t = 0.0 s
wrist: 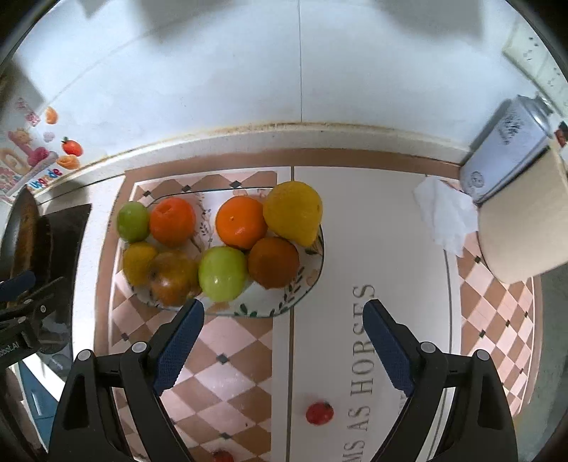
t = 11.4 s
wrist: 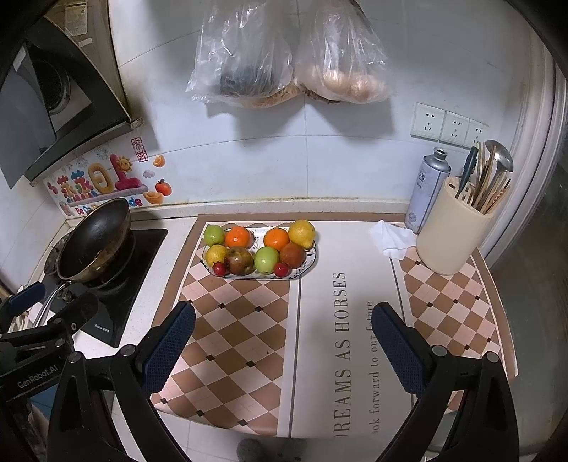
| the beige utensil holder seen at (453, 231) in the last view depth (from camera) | 36.5 cm |
